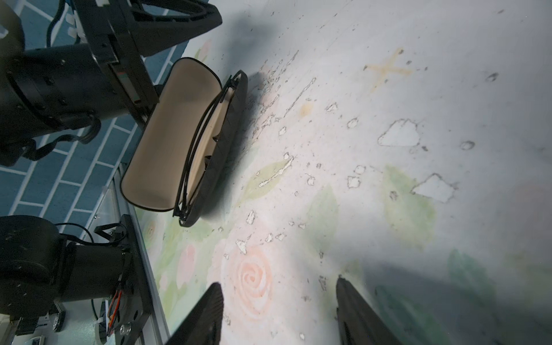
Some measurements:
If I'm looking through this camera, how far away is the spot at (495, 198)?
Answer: 9 cm.
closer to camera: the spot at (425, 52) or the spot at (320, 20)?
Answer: The spot at (425, 52).
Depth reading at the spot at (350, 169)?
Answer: 13 cm.
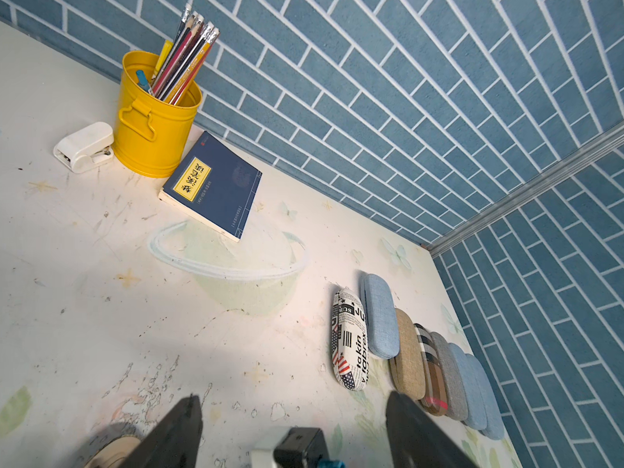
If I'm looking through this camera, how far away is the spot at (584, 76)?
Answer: 58 cm.
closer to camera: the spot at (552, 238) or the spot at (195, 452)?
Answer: The spot at (195, 452).
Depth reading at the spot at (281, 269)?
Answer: 44 cm.
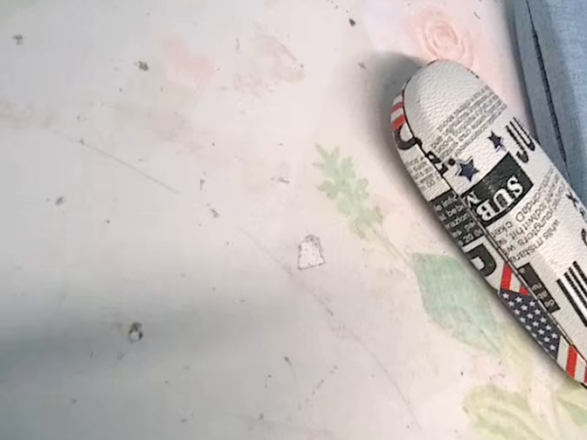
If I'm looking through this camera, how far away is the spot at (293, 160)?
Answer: 22 cm.
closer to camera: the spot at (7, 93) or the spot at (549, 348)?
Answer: The spot at (7, 93).
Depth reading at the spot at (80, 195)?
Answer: 18 cm.
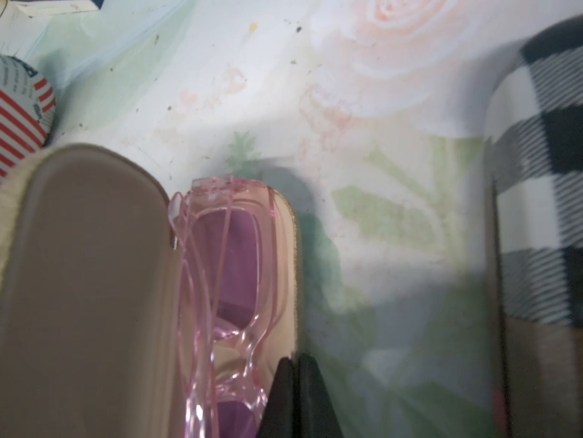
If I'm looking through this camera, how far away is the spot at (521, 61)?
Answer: 7 cm.
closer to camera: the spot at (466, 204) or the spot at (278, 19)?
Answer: The spot at (466, 204).
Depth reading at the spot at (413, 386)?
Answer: 9 cm.
